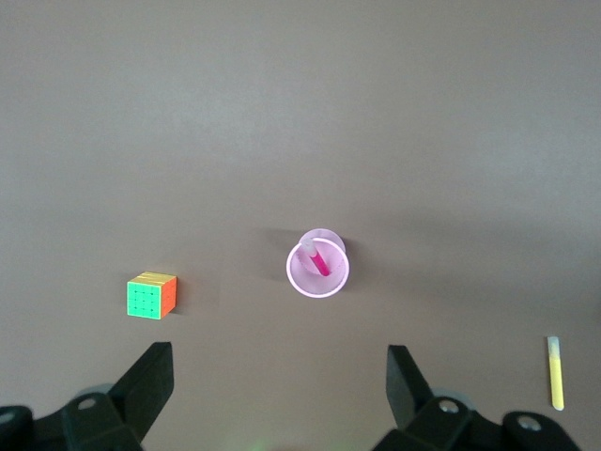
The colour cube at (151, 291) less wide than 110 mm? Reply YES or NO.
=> YES.
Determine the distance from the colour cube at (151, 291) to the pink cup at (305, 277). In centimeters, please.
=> 26 cm.
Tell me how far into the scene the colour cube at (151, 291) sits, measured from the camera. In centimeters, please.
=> 60 cm.
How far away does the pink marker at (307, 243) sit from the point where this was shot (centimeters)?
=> 52 cm.
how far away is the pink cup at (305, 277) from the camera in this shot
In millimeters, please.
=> 591 mm.
